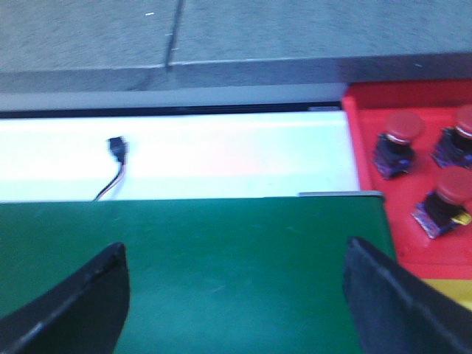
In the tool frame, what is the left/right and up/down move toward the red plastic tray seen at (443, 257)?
Right 20.2 centimeters, down 13.8 centimeters.
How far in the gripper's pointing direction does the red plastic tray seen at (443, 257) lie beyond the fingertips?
21.1 centimeters.
